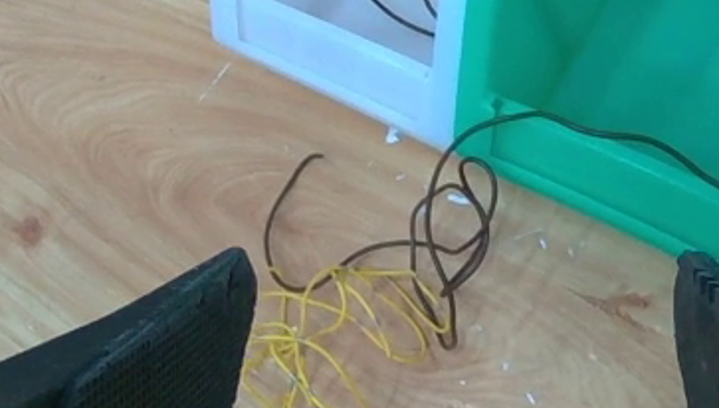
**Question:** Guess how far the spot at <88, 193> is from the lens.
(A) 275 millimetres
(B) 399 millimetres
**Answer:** (B) 399 millimetres

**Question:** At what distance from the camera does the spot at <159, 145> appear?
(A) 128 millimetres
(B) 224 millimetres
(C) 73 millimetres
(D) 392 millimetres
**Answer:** (D) 392 millimetres

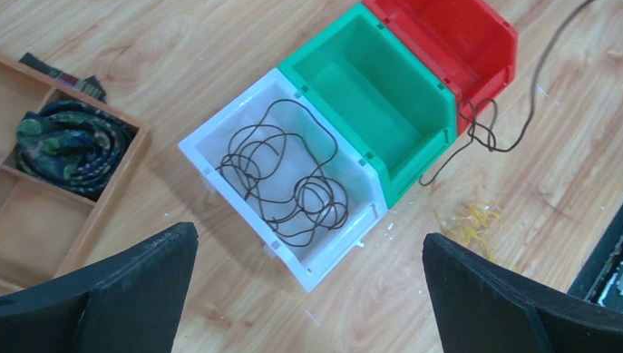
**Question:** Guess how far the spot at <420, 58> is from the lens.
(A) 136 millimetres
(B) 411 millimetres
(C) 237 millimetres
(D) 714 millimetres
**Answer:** (B) 411 millimetres

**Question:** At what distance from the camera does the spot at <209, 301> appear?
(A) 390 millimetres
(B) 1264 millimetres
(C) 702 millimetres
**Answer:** (A) 390 millimetres

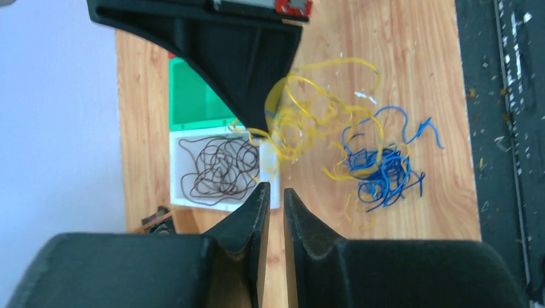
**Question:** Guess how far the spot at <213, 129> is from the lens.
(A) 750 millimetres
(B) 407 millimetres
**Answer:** (B) 407 millimetres

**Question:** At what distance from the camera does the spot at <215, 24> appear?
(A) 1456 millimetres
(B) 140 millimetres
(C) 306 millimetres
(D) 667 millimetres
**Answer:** (B) 140 millimetres

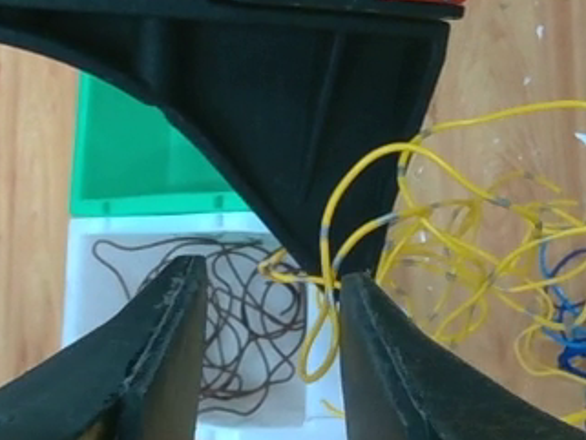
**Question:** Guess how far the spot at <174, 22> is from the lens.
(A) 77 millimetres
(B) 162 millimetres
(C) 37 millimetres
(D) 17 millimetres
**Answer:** (B) 162 millimetres

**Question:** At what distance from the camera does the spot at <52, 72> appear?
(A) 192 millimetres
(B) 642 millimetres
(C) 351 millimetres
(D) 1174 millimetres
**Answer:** (B) 642 millimetres

